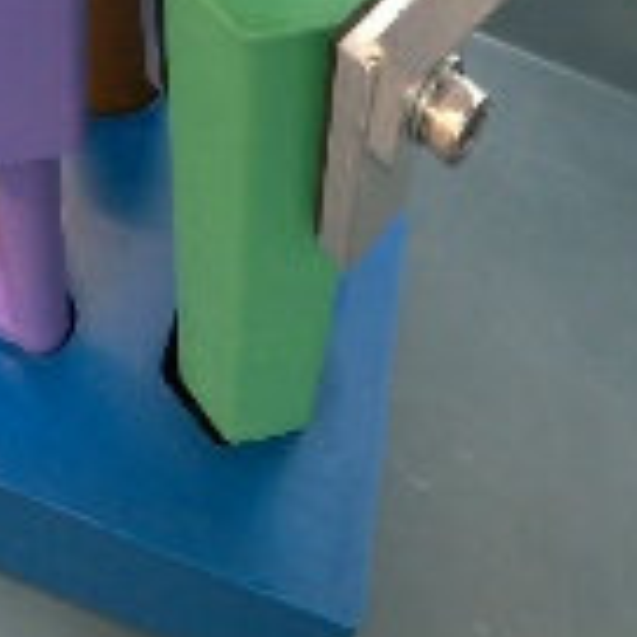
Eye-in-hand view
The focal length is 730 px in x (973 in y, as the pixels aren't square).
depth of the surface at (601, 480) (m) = 0.274
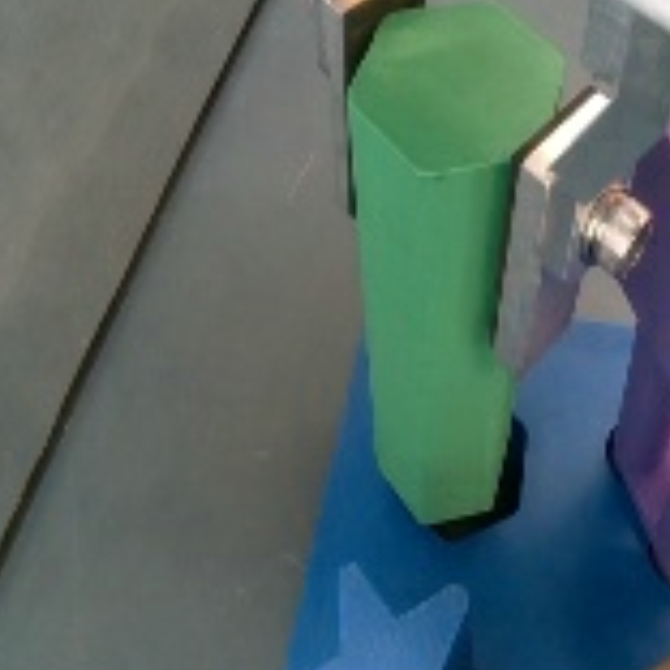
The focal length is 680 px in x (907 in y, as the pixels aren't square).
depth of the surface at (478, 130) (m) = 0.124
